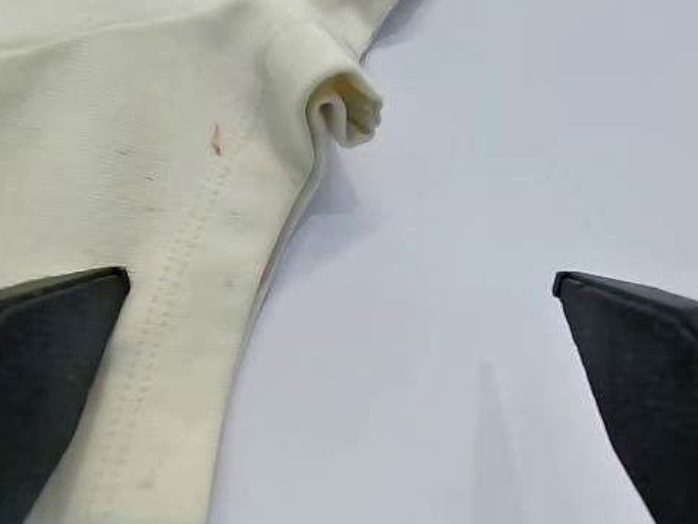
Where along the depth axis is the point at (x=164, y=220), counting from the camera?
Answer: ~10.7 centimeters
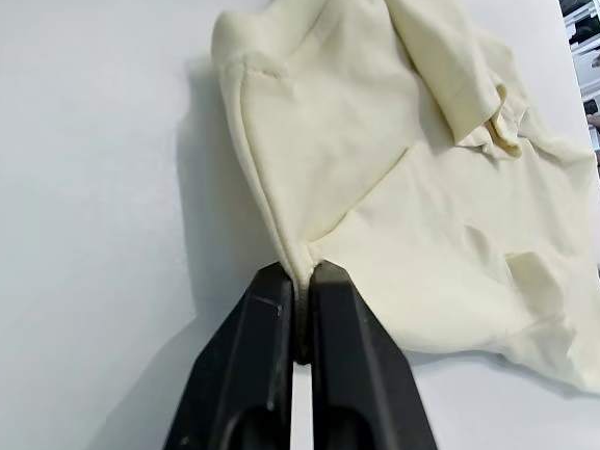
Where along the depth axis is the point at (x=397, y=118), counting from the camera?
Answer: ~15.8 centimeters
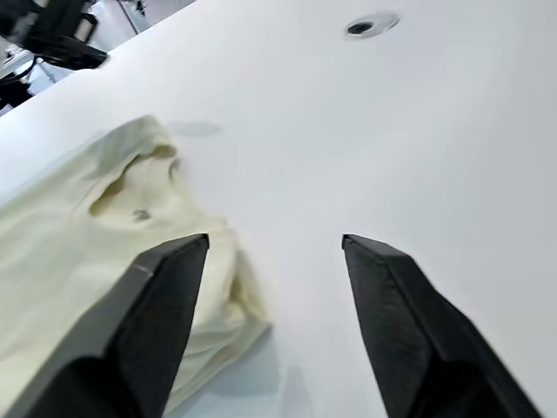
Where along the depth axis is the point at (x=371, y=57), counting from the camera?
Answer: ~26.4 centimeters
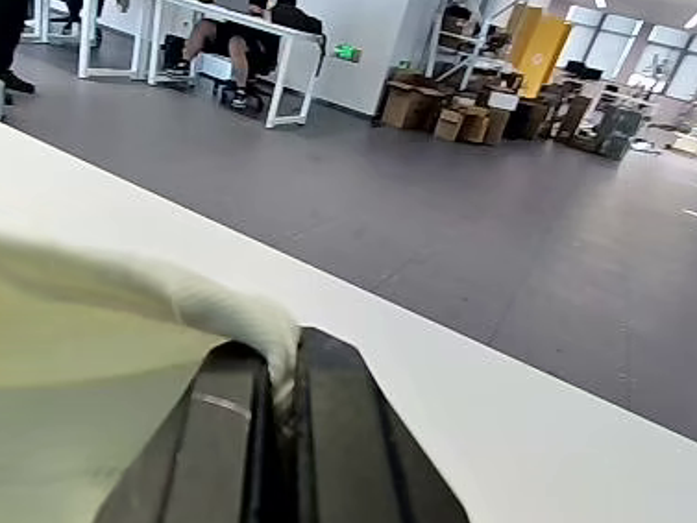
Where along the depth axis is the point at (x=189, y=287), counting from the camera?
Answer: ~8.8 centimeters
